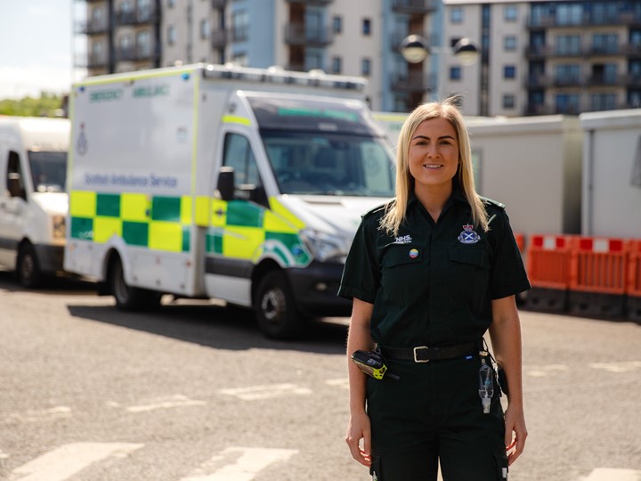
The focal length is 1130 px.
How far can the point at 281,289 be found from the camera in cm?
1164

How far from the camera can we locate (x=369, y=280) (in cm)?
365

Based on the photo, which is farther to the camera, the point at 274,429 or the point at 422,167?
the point at 274,429

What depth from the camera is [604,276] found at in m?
14.9

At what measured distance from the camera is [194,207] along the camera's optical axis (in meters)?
12.6

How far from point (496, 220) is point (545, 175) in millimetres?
13243

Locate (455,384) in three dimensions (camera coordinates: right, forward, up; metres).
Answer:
(0.42, 3.49, -0.44)

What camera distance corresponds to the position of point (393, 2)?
7756 centimetres

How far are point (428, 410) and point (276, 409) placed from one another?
15.2ft

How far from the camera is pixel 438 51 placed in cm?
2873

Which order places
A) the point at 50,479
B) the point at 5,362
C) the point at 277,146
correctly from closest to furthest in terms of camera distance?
the point at 50,479 → the point at 5,362 → the point at 277,146

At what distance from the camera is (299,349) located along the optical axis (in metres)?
11.1

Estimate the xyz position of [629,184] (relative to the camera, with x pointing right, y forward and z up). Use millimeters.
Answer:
(4186, 15312, 753)

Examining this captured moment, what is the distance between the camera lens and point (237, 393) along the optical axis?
8.65 m

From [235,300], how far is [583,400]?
4873 mm

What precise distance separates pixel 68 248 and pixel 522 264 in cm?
1266

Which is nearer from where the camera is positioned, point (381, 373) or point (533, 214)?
point (381, 373)

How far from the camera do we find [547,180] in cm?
1652

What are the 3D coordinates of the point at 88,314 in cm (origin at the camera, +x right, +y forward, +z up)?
(-287, 1402, -92)

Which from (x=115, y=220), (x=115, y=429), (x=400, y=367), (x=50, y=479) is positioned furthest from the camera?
(x=115, y=220)

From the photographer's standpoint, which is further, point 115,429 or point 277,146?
point 277,146

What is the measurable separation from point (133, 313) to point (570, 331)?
17.7ft

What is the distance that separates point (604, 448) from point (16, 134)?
517 inches
